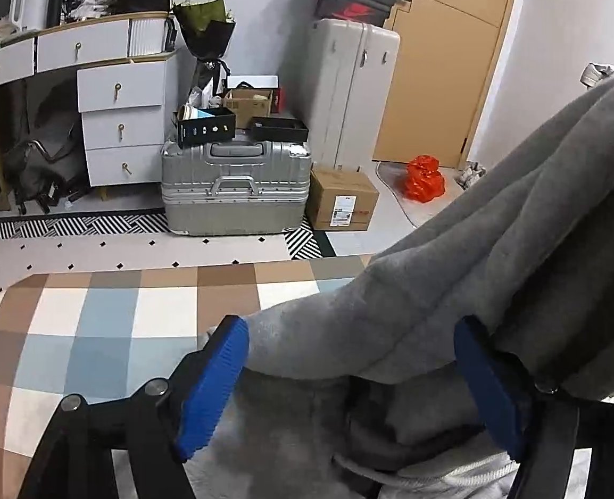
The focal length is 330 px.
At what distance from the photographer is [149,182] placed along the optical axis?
1.349 m

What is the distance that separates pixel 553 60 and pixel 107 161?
230.4 cm

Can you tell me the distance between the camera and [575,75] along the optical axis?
42.54 inches

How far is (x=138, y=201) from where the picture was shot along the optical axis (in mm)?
1243

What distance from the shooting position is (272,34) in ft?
4.559

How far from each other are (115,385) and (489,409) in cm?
32.5

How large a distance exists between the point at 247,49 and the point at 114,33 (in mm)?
732

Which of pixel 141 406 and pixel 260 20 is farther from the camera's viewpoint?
pixel 260 20

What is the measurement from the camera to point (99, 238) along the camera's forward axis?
105.6 centimetres

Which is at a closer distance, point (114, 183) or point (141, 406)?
point (141, 406)

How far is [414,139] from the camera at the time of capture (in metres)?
1.964

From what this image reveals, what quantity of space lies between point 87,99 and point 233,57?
769 mm

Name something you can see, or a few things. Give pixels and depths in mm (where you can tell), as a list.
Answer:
- grey hooded sweatshirt (536, 256)
- checked rug (85, 325): 316 mm
- cardboard box (343, 206): 1226 mm
- silver suitcase (237, 187): 1131 mm
- orange bag (424, 184): 1548 mm
- wooden door (456, 22): 1444 mm

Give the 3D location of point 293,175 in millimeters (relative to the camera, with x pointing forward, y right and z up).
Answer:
(1164, -52, 264)

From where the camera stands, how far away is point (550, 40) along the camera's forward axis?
1170mm

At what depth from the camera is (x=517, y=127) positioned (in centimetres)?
157.5

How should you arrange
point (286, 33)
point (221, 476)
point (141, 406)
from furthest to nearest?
1. point (286, 33)
2. point (221, 476)
3. point (141, 406)

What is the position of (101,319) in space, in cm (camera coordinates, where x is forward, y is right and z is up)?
(32.7, -24.6, -8.4)
